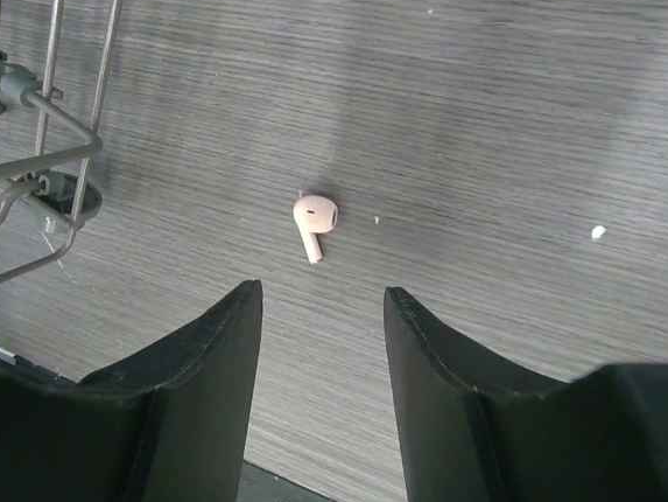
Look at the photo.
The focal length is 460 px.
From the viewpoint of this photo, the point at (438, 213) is 17.7 centimeters away.
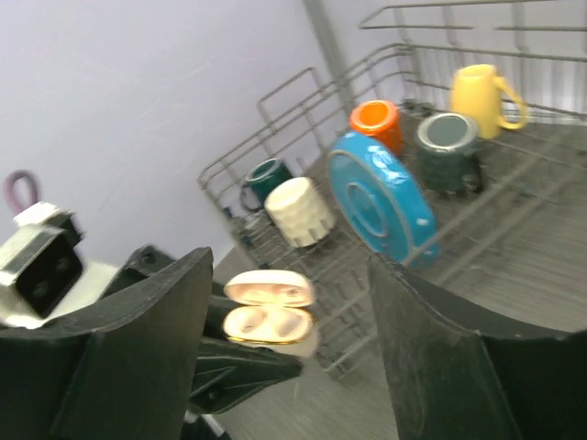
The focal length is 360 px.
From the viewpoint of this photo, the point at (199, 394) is 22.2 centimeters away.
